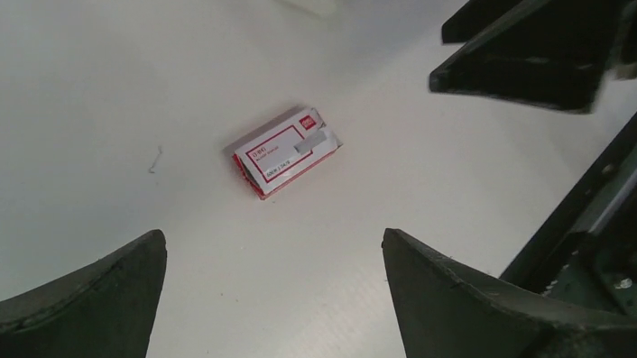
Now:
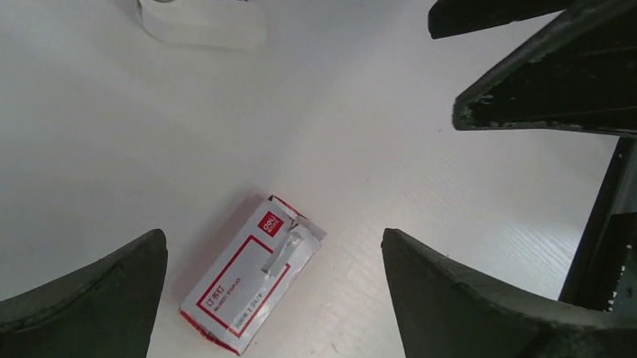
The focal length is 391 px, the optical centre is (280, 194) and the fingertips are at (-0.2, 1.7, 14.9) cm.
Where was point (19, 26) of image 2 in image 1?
out of view
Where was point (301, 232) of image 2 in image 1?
[326, 132]
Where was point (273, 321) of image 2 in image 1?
[290, 191]
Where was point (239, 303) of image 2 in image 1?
[273, 161]
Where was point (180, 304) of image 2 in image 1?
[236, 149]
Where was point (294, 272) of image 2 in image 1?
[315, 158]
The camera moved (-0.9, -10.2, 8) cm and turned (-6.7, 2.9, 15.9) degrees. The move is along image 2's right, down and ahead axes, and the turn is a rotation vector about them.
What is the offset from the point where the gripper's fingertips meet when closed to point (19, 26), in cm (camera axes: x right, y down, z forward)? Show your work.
Same point in image 1: out of view, so can't triangulate
Depth ≈ 18.8 cm
Right of the camera ≈ -12.7 cm
Down from the camera ≈ -8.2 cm
Offset = (right, down, depth) − fingertips = (-12.7, -8.2, 18.8) − (-0.2, 1.7, 14.9) = (-12.5, -9.9, 3.9) cm
Between the fingers? no
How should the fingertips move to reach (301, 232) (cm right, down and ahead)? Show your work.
Same point in image 1: (326, 132)
Lens distortion: small
With the camera's turn undone = (326, 132) rotated by (6.7, -2.9, -15.9) degrees = (282, 77)
Parallax in y = 77 − 232 = -155 px
Pixels from centre = 77 − 194 = -117 px
Depth = (focal length × move down − pixels from centre × move ahead) ÷ parallax = (391 × (-10.2) − (-117) × 8) ÷ (-155) = (-3988.2 − (-936)) ÷ (-155) = -3052.2 ÷ (-155) = 19.7 cm
Right of the camera = (x − centre x) × depth ÷ focal length = (301 − 280) × 19.7 ÷ 391 = 1.1 cm
Down from the camera = (y − centre y) × depth ÷ focal length = (232 − 194) × 19.7 ÷ 391 = 1.9 cm
Offset = (right, down, depth) − fingertips = (1.1, 1.9, 19.7) − (-0.2, 1.7, 14.9) = (1.3, 0.2, 4.8) cm
Between the fingers? no
